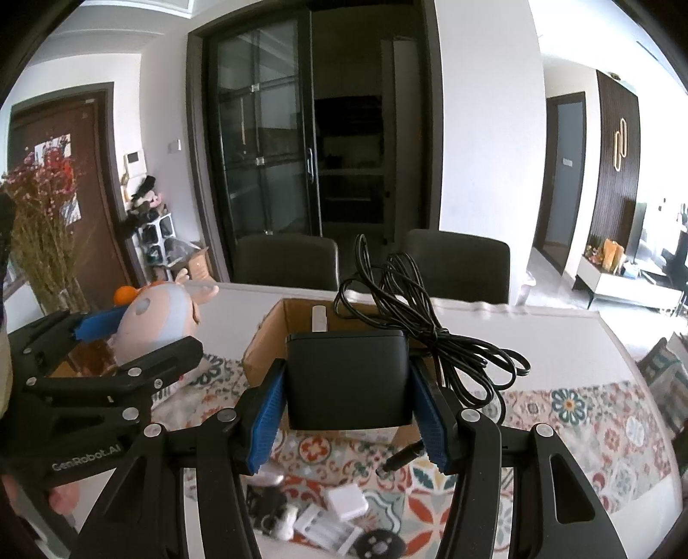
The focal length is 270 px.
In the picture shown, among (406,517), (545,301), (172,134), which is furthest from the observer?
(545,301)

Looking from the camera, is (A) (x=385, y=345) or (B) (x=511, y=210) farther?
(B) (x=511, y=210)

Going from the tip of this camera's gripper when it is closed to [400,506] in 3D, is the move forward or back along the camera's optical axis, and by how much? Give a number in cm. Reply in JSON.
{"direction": "forward", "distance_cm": 13.2}

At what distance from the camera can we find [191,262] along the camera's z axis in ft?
5.356

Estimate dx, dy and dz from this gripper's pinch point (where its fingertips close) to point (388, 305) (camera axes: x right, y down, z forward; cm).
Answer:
(2.1, -3.2, 1.4)

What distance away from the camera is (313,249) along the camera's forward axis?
2.496 ft

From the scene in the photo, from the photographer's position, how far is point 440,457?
6.4 cm

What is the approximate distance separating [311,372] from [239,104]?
1834mm

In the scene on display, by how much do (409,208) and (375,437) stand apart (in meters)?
1.489

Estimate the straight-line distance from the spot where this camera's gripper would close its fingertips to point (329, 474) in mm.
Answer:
279

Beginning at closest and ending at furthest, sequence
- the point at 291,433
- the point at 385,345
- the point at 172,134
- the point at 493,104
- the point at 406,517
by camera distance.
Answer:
the point at 385,345, the point at 406,517, the point at 291,433, the point at 493,104, the point at 172,134

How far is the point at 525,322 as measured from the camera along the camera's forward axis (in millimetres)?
562

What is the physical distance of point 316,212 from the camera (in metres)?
1.572

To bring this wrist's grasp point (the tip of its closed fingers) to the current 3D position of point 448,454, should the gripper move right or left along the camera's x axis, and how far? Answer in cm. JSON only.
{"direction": "right", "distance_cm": 2.7}

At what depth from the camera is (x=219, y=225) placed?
174.1cm

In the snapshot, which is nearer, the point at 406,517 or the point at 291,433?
the point at 406,517

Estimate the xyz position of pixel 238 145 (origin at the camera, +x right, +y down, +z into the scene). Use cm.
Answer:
(-71.3, -98.3, 141.7)

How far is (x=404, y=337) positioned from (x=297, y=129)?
5.249 feet

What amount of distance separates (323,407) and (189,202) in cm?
199.4

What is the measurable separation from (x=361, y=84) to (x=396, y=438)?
1.826 meters

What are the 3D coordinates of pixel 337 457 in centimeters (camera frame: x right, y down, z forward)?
(-1.4, 23.2, 33.3)

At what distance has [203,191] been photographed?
1.530 m

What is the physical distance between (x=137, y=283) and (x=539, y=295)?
3.483 metres

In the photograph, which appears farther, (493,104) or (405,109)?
(405,109)

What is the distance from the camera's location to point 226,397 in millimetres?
424

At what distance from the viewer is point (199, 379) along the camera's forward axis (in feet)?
1.503

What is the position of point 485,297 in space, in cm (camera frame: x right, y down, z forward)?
(44.5, 0.3, 77.7)
